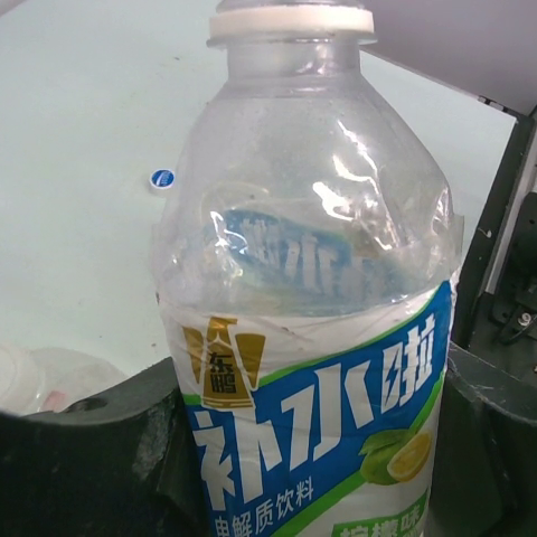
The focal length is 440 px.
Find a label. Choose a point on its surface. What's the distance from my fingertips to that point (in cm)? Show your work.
Where the fingertips would meet: at (325, 323), depth ≈ 14.9 cm
Label: at (312, 425), depth ≈ 7.8 cm
Ahead = object depth - fingertip depth = 7.8 - 14.9 = -7.1 cm
Right of the fingertips ≈ -0.1 cm
Down from the fingertips ≈ 1.0 cm
Straight-line distance = sqrt(ahead^2 + right^2 + down^2) = sqrt((-7.1)^2 + (-0.1)^2 + 1.0^2) = 7.2 cm
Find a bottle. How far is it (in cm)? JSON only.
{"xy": [280, 184], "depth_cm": 7.8}
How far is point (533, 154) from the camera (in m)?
0.608
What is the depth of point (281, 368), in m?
0.075
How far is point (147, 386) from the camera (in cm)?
8.6
